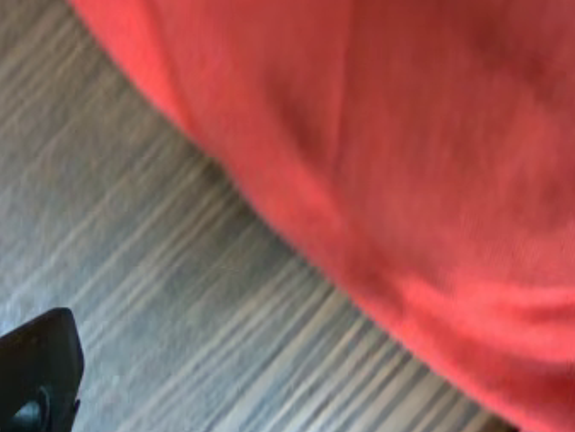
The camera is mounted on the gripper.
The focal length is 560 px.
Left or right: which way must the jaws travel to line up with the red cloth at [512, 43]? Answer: right
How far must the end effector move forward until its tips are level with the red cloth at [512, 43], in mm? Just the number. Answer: 55
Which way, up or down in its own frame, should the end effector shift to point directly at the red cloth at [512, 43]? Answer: up
